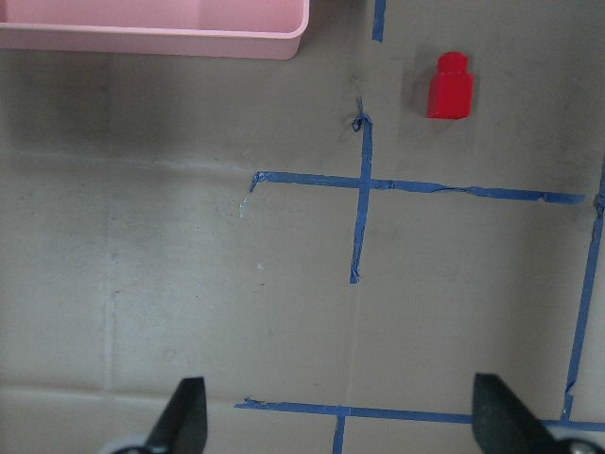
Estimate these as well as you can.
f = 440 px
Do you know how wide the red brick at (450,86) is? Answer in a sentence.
I'd put it at 0.037 metres.
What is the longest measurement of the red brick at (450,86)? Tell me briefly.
About 0.062 metres.
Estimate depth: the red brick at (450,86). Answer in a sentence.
Its depth is about 0.392 metres.
